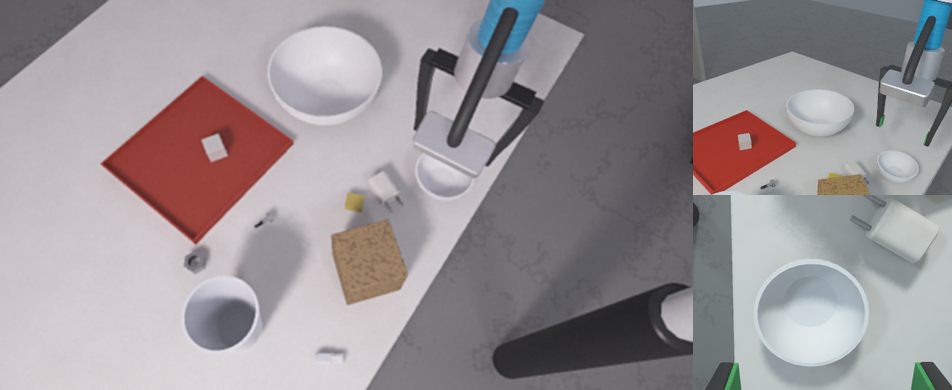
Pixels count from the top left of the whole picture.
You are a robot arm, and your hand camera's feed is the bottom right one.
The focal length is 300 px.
Operator check: the charger at pixel (x=899, y=229) left or right of TCP?
=> Right.
The gripper needs to line up with the bowl at pixel (x=811, y=313); what side-to-side move does that take? Measure in centimetres.
=> Left 0.5 cm.
Am I supposed to move up or down in my camera frame to point at the charger at pixel (x=899, y=229)?
=> Up.
how much further does the gripper need to advance to be level with the bowl at pixel (x=811, y=313)
Measure in centimetres.
=> 10.1 cm.
How much farther forward along the gripper's axis is the charger at pixel (x=899, y=229) than the fingertips? Measure in centimetres.
=> 8.5 cm.
